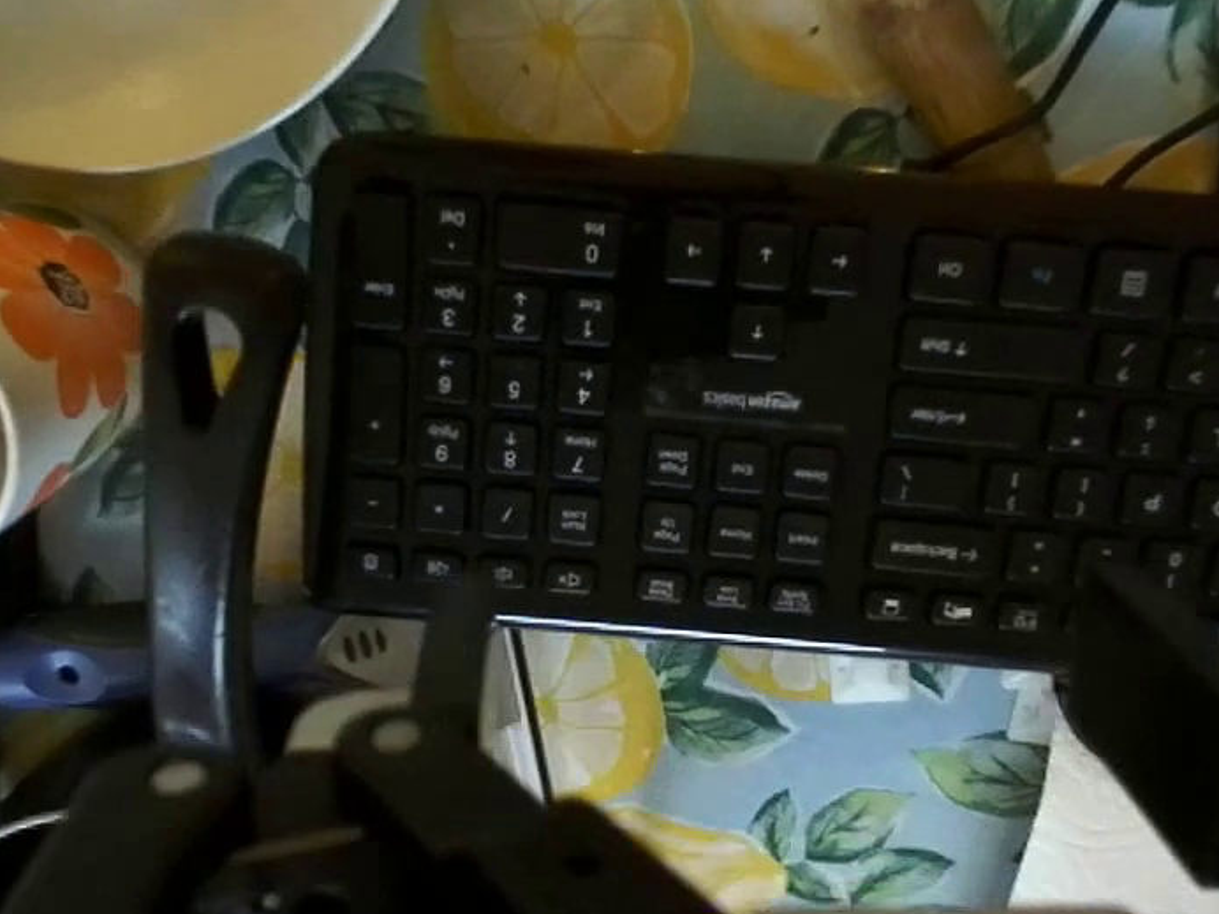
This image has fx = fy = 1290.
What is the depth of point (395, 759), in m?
0.115
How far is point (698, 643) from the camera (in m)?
0.418
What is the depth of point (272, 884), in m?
0.112
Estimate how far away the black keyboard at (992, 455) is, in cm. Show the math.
Physical size ~ 13.3 cm
Opposite edges: (977, 661), (1014, 185)
Apparent size = sqrt((1014 - 977)**2 + (661 - 185)**2) = 477 px
Distance = focal length * physical size / apparent size = 1290 * 13.3 / 477 = 36.0 cm
